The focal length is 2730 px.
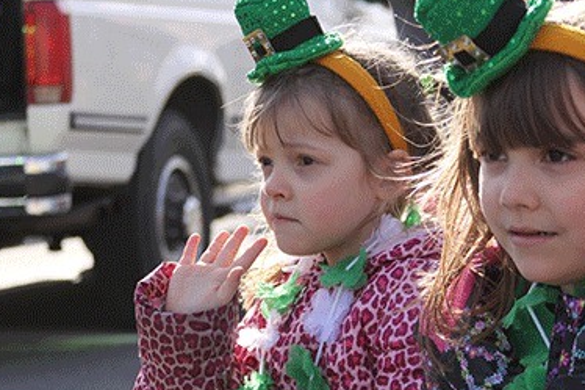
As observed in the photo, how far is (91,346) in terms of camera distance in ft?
35.4

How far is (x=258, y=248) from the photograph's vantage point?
14.6ft

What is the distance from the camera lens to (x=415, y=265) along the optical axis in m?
4.35

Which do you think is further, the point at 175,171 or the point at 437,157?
the point at 175,171

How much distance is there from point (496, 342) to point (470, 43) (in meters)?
0.48

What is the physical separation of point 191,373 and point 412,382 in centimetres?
44

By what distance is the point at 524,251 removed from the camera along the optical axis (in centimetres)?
356

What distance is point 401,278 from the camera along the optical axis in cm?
431

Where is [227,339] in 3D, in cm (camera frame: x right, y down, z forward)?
(-10, 23, 436)

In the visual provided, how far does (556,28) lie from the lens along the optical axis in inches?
140

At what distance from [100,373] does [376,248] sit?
548 cm

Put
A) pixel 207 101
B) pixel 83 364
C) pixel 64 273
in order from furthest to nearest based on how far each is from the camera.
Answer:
pixel 64 273
pixel 207 101
pixel 83 364

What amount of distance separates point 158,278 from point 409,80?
0.59m

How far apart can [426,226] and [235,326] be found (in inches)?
14.7

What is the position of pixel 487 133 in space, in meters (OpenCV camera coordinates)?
(0.26, -0.08, 3.62)

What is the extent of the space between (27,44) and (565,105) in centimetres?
683

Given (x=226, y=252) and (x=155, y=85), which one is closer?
(x=226, y=252)

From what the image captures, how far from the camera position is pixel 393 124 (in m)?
4.54

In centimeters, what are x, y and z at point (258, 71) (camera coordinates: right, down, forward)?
(-6, -21, 458)

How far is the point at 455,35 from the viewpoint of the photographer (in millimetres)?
3562

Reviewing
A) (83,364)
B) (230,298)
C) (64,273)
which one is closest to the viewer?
(230,298)

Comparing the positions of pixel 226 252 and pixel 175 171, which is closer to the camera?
pixel 226 252

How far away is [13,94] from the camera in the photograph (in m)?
10.7
